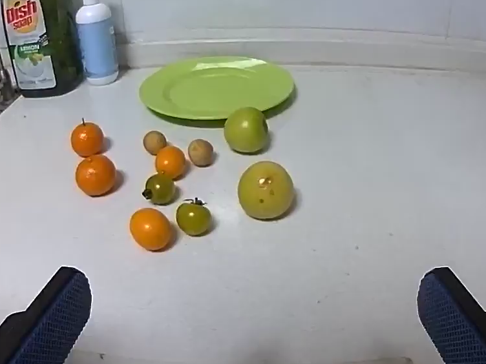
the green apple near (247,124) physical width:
47 mm
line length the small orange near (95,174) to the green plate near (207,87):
266 mm
